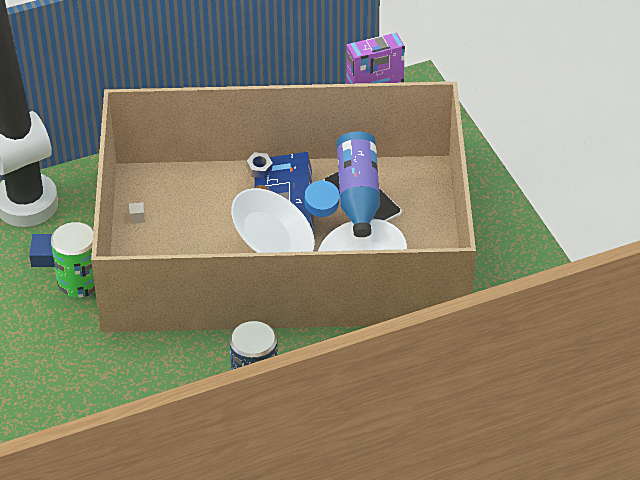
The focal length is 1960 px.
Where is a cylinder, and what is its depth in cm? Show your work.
Pixel: (321, 198)
Edge pixels: (322, 181), (322, 216)
Size in the image = 216 − 181 = 35 px
Actual size ≈ 6.1 cm
Depth = focal length × actual size / size in the image = 1960 × 6.1 / 35 = 341.6 cm
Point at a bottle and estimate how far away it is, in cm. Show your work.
Pixel: (358, 180)
Edge pixels: (355, 132), (362, 237)
Size in the image = √((362 − 355)² + (237 − 132)²) = 105 px
Actual size ≈ 18.4 cm
Depth = focal length × actual size / size in the image = 1960 × 18.4 / 105 = 343.5 cm
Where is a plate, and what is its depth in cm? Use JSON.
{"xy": [271, 222], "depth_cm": 324.9}
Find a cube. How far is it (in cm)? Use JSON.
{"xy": [136, 213], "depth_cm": 332.9}
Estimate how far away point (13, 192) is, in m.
3.318
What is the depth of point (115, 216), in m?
3.358
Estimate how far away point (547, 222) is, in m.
4.422
